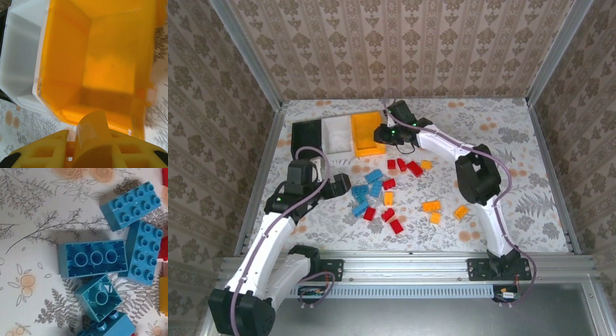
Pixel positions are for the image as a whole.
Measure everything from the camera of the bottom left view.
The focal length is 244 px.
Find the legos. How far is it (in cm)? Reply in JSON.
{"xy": [95, 258], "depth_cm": 23.6}
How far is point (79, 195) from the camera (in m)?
0.259
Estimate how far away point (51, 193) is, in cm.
24.7
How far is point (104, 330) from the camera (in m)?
0.215
